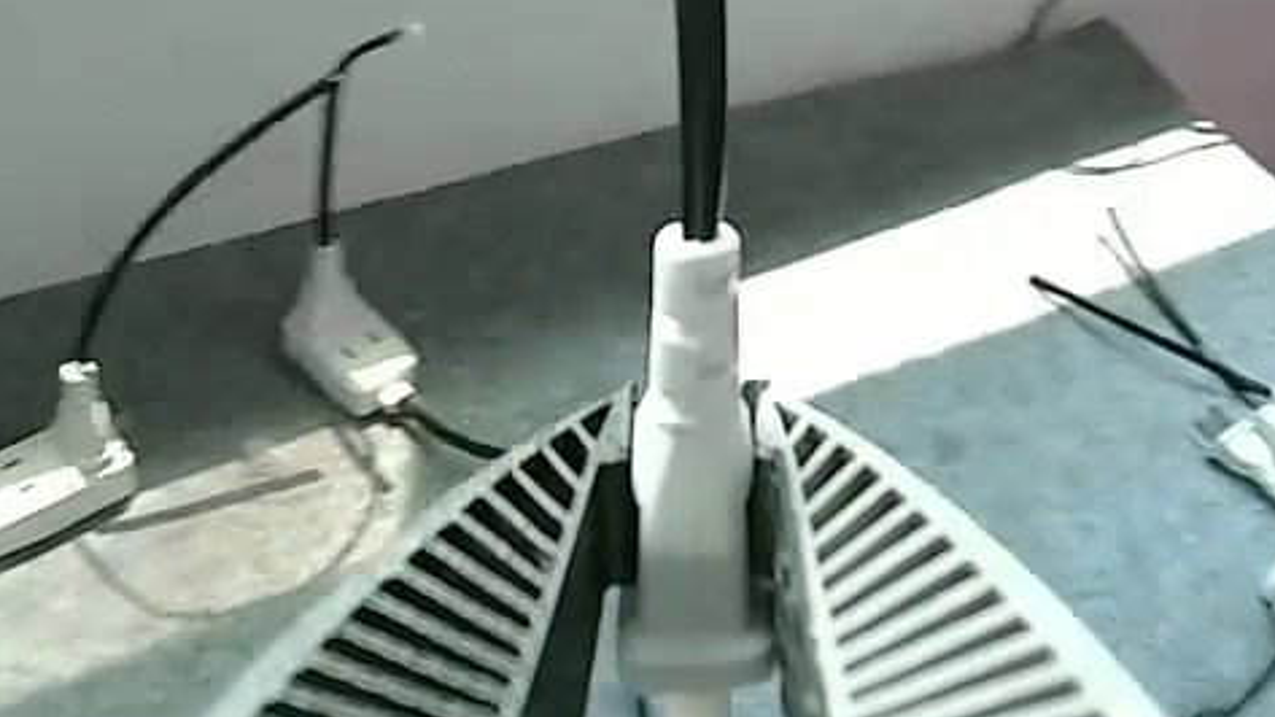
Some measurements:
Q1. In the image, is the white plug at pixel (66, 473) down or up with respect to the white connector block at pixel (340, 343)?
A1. Down

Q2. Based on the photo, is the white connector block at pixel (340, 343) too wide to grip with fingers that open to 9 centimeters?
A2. No

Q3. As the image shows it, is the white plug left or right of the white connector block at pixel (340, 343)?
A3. Left

